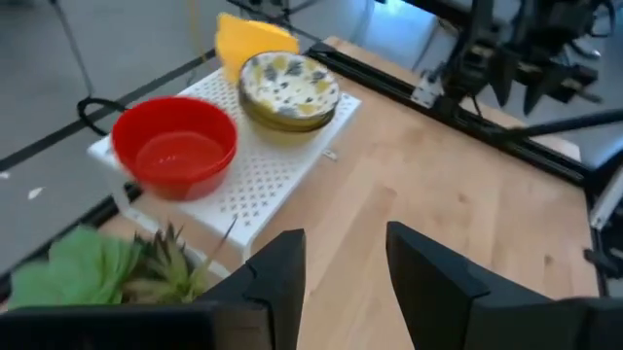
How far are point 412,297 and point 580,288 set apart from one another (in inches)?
24.94

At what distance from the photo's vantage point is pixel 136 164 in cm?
33.5

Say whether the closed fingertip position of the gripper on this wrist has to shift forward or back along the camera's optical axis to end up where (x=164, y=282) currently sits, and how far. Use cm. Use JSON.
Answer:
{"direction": "forward", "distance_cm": 14.7}

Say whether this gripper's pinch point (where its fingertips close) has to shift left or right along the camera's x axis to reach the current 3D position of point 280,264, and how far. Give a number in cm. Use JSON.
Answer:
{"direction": "left", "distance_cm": 1.8}

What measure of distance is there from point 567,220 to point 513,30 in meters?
0.402

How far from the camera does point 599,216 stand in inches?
24.93

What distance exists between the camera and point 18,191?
1.272 m

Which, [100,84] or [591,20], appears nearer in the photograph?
[591,20]

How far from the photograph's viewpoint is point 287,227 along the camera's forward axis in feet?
1.619

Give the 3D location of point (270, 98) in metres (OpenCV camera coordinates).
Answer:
(-0.055, -0.100, 0.394)

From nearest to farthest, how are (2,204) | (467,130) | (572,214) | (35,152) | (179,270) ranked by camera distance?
1. (179,270)
2. (572,214)
3. (467,130)
4. (2,204)
5. (35,152)

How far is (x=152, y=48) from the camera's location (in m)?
2.104

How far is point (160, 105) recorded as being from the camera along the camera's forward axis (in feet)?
1.160

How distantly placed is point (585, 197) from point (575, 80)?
1.192 ft

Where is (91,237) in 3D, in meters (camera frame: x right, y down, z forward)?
(-0.189, 0.050, 0.265)

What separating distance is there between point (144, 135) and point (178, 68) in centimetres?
190.9

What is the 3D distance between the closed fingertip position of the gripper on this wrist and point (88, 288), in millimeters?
236

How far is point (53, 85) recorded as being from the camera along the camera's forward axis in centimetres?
169.1

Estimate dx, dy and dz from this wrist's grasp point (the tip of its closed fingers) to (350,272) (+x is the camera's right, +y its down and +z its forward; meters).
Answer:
(0.044, 0.120, 0.355)

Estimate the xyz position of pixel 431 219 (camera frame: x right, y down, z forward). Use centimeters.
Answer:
(21.0, 7.3, 56.2)

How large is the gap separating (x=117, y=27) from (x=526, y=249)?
2.665 metres

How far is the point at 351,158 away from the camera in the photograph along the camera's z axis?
62.2 centimetres

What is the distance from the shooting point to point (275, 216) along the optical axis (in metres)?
0.501

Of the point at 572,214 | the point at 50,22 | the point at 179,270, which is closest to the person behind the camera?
the point at 179,270

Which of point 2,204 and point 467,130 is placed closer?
point 467,130

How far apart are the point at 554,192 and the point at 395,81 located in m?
0.445

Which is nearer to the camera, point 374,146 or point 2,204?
point 374,146
